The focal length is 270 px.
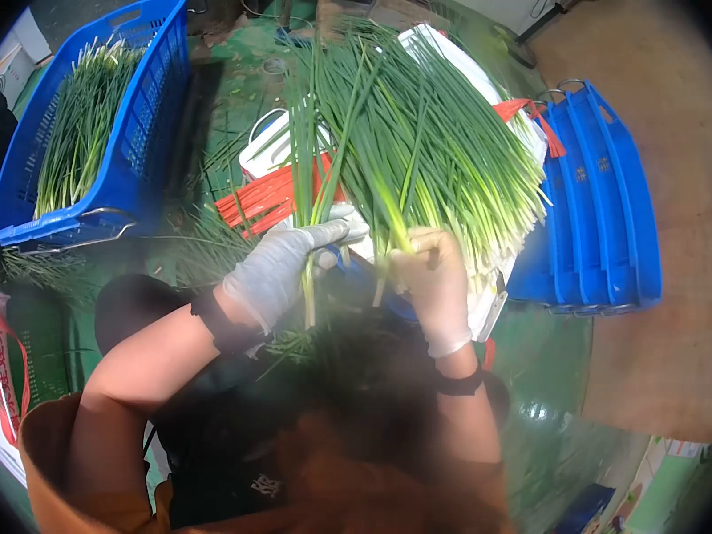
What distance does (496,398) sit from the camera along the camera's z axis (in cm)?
29.8

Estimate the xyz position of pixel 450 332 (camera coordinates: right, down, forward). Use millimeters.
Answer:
(90, 63, 246)

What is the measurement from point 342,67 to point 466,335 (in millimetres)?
436

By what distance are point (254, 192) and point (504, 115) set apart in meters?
0.593

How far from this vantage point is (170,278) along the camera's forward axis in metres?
0.600

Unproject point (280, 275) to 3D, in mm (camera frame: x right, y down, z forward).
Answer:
(-65, 8, 230)

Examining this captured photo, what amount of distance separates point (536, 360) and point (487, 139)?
893mm

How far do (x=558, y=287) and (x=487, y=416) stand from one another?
48.9cm

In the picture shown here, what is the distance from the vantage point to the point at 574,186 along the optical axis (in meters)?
0.510

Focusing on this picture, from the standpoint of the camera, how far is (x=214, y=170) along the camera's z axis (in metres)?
0.664

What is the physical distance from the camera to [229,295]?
0.705ft

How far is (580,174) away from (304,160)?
0.668 m

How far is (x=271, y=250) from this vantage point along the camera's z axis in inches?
9.25

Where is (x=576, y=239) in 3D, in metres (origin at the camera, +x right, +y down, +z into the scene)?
(0.532, -0.068, 0.499)

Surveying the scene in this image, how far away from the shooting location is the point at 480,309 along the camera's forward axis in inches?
15.77

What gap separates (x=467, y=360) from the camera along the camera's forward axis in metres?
0.250

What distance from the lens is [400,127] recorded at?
0.364 meters

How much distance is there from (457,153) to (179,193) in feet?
2.157
